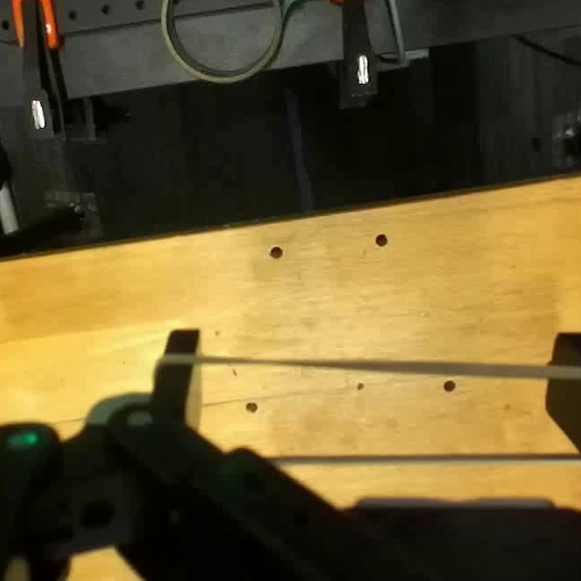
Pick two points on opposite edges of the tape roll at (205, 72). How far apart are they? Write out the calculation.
True size ~ 10.3 cm
Edges: (161, 20), (284, 20)
Size in pixels = 284 - 161 = 123 px
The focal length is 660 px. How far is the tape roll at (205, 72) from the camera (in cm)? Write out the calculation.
Distance = focal length * true size / size in pixels = 660 * 10.3 / 123 = 55.3 cm
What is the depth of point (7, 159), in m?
1.591
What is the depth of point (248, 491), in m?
0.089
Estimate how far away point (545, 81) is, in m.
1.409
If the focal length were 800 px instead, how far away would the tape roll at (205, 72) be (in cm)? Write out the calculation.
Distance = focal length * true size / size in pixels = 800 * 10.3 / 123 = 67.0 cm
